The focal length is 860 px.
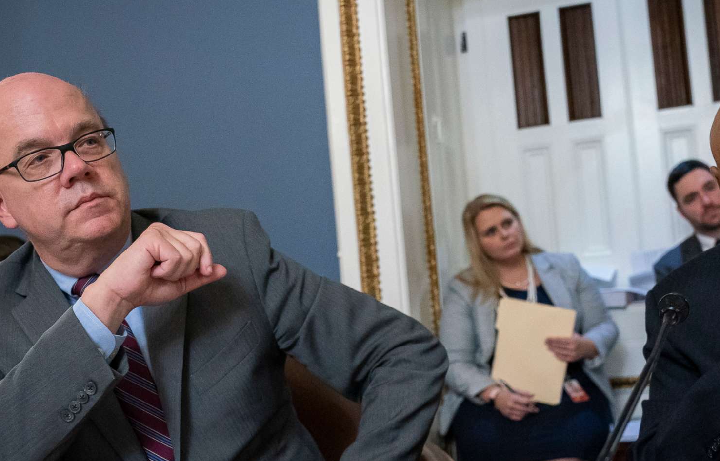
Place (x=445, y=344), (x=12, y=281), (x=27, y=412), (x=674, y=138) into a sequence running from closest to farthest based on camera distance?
(x=27, y=412), (x=12, y=281), (x=445, y=344), (x=674, y=138)

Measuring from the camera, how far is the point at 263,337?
4.85 ft

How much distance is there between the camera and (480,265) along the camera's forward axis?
11.9 ft

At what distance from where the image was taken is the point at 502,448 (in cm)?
316

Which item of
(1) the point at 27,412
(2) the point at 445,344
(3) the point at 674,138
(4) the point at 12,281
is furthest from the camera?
(3) the point at 674,138

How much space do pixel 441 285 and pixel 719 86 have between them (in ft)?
5.52

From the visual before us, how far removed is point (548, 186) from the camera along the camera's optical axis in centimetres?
437

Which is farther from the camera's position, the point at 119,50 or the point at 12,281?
the point at 119,50

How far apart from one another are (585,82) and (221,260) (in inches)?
127

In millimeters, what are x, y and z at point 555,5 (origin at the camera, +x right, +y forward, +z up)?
(993, 4405, 1140)

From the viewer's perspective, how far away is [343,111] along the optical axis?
3424 millimetres

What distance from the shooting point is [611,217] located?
4.24 meters

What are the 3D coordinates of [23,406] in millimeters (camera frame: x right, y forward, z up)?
(-460, 1210, -243)

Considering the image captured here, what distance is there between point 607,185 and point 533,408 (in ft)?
4.91

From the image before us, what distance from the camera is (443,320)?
357cm

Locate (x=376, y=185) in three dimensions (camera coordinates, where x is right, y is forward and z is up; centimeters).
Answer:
(7, 338, 17)

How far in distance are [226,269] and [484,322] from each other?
2.15 metres

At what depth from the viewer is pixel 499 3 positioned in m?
4.49

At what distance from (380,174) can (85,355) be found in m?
2.26

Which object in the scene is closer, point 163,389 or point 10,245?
point 163,389

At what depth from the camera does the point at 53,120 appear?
146 centimetres

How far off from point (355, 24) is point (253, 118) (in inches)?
22.6

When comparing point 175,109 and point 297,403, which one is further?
point 175,109
